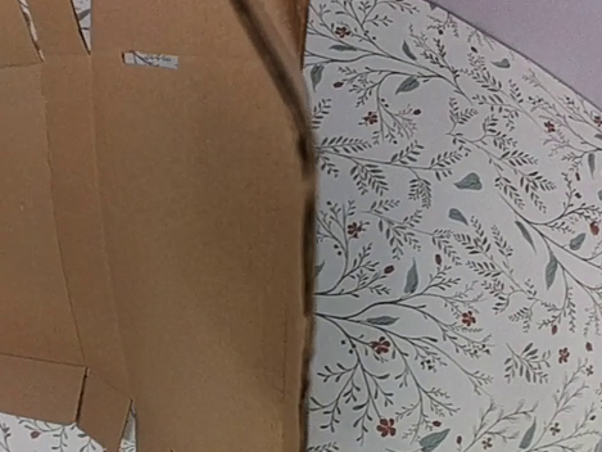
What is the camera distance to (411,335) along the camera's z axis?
0.378m

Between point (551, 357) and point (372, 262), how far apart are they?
0.220m

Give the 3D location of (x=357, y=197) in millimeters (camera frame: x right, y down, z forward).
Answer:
(52, -27, 400)

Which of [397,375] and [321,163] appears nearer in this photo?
[397,375]

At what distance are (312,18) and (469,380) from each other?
40.0 cm

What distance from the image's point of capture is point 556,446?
37.0 cm

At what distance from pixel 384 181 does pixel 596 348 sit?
304 mm

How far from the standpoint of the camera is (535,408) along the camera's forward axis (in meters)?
0.376

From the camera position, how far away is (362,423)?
357mm

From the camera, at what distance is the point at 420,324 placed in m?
0.382

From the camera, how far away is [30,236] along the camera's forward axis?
29.7 cm

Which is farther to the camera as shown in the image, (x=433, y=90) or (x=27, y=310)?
(x=433, y=90)

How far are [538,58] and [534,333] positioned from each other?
1.058 feet

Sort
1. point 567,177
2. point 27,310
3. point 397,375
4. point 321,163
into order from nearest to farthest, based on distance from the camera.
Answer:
point 27,310, point 397,375, point 321,163, point 567,177

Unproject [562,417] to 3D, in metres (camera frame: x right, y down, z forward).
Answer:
(0.280, 0.199, 0.377)

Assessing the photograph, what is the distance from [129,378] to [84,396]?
0.066 metres

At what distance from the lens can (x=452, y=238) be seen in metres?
0.402

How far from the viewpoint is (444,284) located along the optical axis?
0.392 m

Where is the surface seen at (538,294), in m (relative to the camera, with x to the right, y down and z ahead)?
(0.244, 0.067, 0.401)

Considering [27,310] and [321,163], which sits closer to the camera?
[27,310]

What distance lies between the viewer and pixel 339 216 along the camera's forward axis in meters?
0.394

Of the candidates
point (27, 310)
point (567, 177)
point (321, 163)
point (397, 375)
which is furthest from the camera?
point (567, 177)

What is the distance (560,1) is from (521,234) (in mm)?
254
